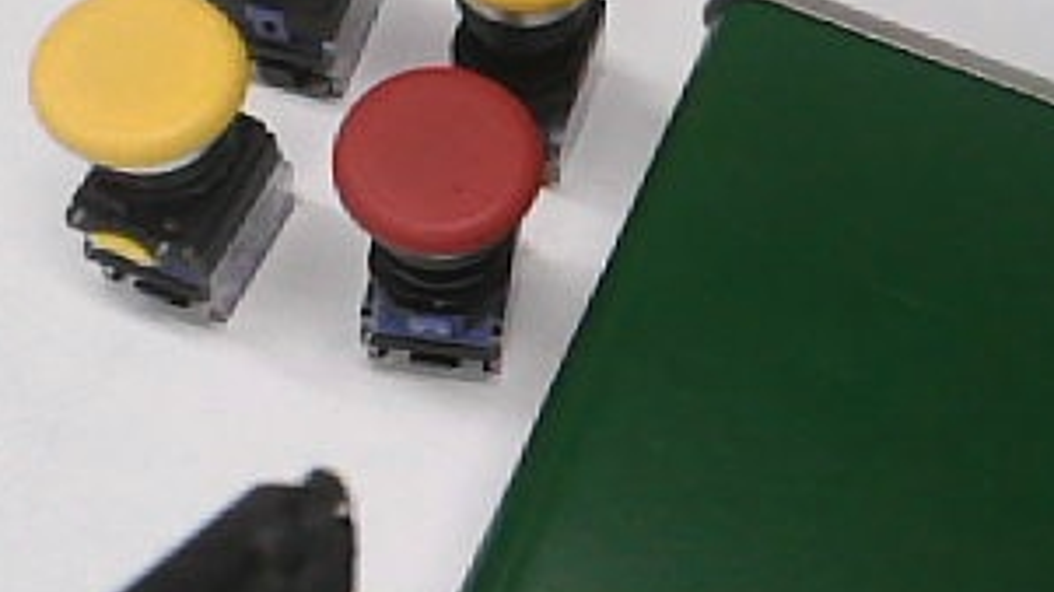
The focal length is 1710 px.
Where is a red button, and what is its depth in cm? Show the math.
Pixel: (435, 152)
Opposite edges: (334, 161), (541, 161)
Span in pixels = 541 − 334 = 207 px
Physical span ≈ 3.7 cm
Depth = focal length × physical span ÷ span in pixels = 1710 × 3.7 ÷ 207 = 30.6 cm
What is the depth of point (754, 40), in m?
0.342
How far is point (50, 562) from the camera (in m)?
0.344
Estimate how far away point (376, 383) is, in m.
0.370
